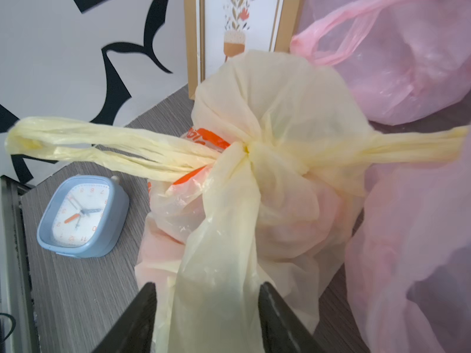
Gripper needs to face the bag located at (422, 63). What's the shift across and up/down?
Right: 0.170 meters; up: 0.094 meters
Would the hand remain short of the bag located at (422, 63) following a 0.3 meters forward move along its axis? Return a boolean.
False
